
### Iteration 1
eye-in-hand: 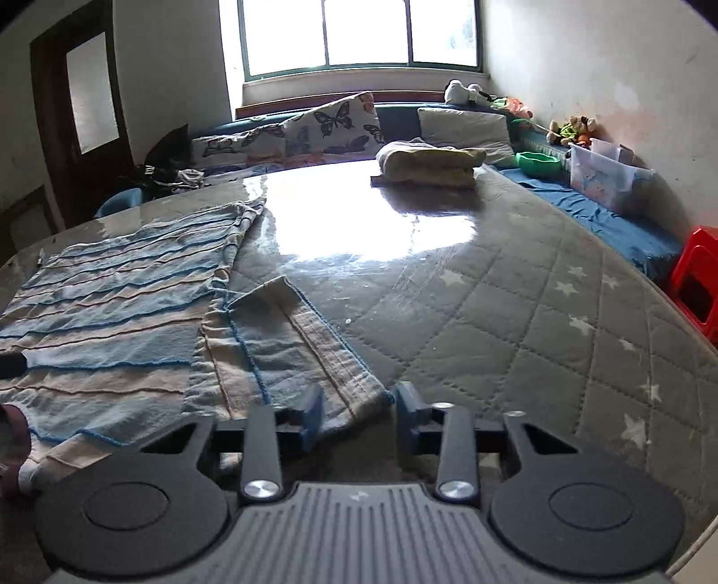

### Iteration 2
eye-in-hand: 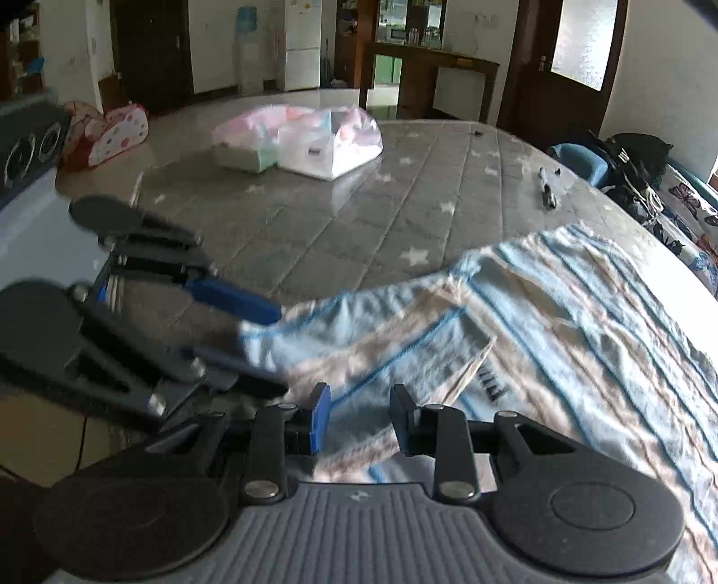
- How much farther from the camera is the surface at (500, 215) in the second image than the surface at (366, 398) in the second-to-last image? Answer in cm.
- 17.1 cm.
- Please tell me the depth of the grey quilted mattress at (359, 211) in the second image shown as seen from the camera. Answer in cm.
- 31.0 cm.
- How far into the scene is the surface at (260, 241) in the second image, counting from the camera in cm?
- 27.1 cm.
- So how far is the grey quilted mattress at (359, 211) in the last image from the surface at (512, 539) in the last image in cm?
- 30.2 cm.
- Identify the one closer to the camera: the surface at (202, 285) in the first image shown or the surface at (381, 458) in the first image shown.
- The surface at (381, 458) in the first image shown.
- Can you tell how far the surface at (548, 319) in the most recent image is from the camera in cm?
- 22.7 cm.
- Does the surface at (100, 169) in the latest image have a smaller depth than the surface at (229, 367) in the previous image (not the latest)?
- No.
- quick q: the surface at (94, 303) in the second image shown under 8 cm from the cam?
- No.
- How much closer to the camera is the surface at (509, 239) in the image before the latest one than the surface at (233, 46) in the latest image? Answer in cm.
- 278.1 cm.
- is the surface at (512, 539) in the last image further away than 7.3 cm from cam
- No.
